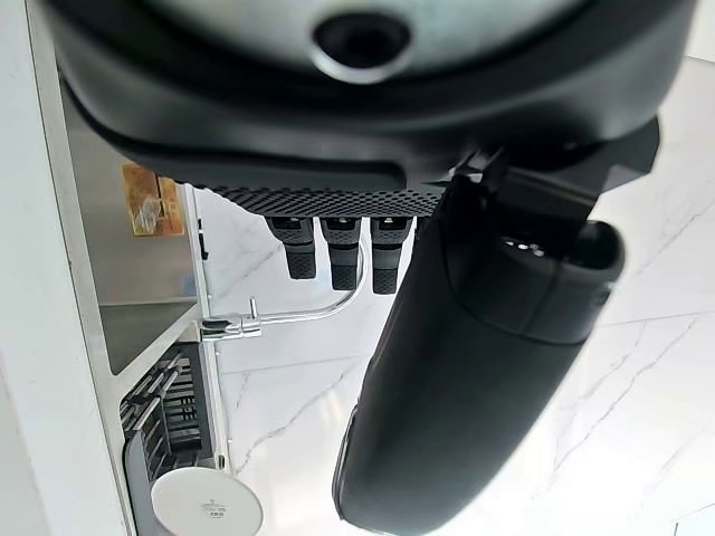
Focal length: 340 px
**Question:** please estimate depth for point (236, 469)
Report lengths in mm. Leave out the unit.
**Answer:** 759

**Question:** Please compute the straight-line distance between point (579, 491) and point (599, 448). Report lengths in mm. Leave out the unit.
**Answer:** 139

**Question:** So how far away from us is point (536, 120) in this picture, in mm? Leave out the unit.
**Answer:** 55

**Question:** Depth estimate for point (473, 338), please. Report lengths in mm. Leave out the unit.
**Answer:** 66

